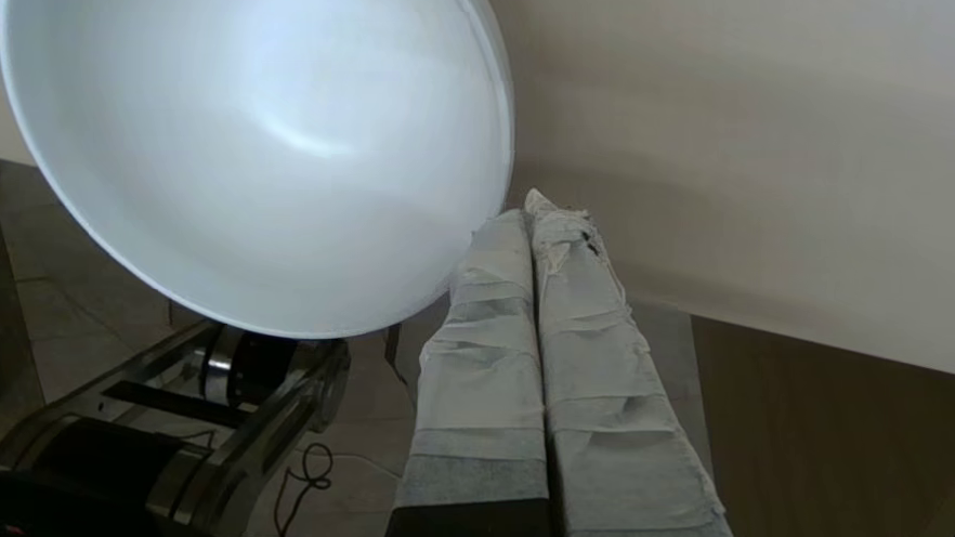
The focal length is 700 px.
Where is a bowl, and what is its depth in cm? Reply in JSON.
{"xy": [252, 89], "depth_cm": 18.8}
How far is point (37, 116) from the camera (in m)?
0.161
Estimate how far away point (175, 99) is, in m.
0.180
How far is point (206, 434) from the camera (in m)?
0.594
